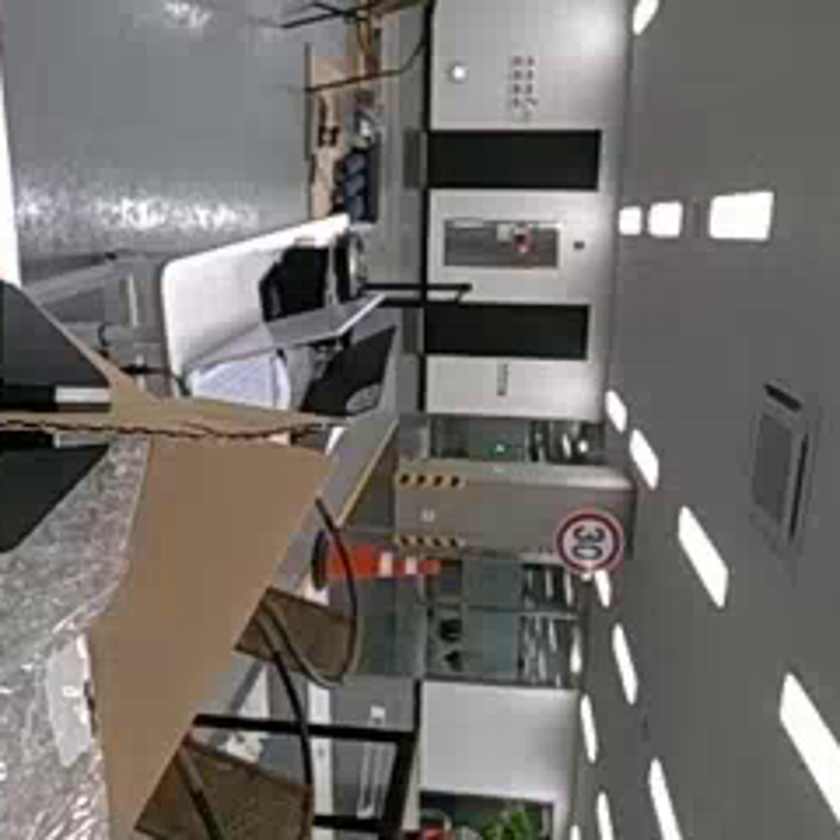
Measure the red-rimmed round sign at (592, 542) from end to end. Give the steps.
Real span ≈ 45.5 cm
Opposite edges: (558, 542), (624, 542)
Span in the image = 624 − 558 = 66 px
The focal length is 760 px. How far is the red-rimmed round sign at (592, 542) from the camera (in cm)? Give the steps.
Depth = focal length × real span / span in the image = 760 × 45.5 / 66 = 523.9 cm
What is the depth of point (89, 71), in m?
2.277
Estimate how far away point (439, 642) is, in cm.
1223.5
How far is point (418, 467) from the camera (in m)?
8.723
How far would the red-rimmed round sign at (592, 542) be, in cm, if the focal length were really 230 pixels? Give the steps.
Depth = focal length × real span / span in the image = 230 × 45.5 / 66 = 158.6 cm
